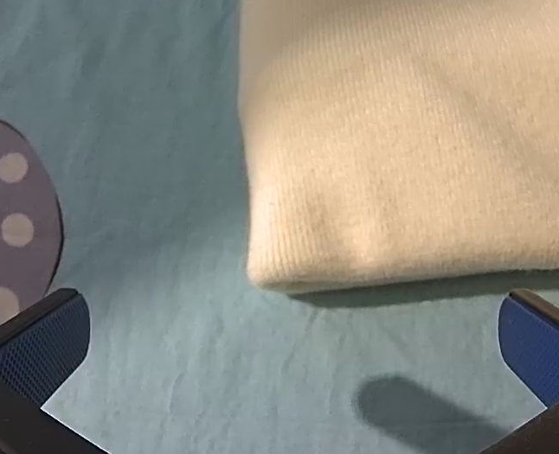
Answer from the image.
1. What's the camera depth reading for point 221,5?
Around 0.294 metres.
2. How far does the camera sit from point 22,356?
Depth: 0.113 metres.
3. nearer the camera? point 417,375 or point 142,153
That's point 417,375.
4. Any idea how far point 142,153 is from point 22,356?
About 0.161 metres, straight-line.
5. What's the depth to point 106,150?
0.265 metres or so.
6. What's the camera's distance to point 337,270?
Maybe 0.211 metres.
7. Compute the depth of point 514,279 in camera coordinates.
Its depth is about 0.230 metres.
